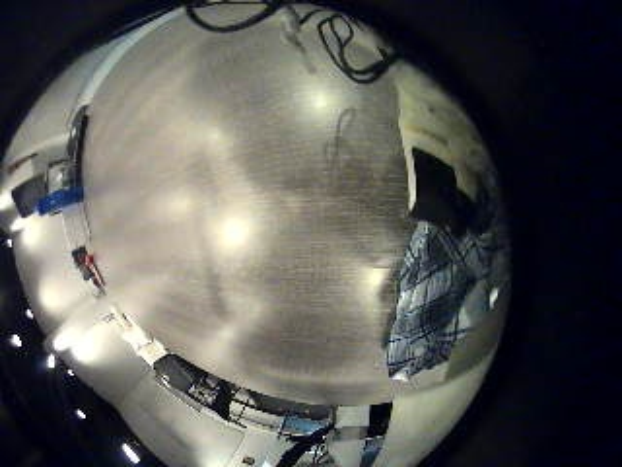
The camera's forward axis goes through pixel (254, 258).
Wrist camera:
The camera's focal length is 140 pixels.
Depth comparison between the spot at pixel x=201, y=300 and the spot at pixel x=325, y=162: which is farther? the spot at pixel x=201, y=300
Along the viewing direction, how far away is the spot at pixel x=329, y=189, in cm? approx. 7.7 centimeters
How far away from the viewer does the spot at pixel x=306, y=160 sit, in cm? approx. 7.6 centimeters
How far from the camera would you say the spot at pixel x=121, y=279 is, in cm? approx. 32.0 centimeters
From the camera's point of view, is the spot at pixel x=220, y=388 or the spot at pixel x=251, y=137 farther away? the spot at pixel x=220, y=388
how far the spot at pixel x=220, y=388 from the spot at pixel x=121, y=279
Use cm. approx. 148.6 centimeters
